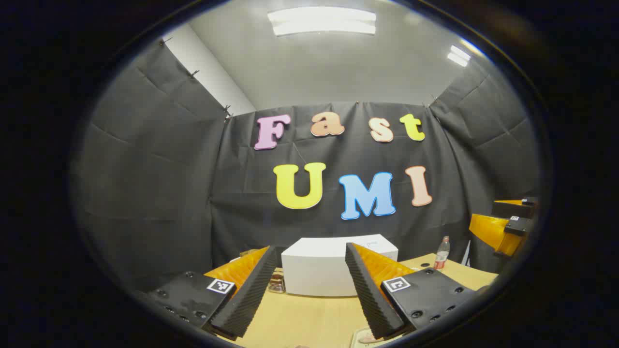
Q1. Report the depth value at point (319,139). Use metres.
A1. about 1.134 m

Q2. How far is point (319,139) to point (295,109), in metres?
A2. about 0.471 m

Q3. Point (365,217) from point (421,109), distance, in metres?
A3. about 1.332 m

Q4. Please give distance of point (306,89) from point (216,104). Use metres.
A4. about 1.888 m

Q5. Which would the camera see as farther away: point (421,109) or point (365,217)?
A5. point (421,109)

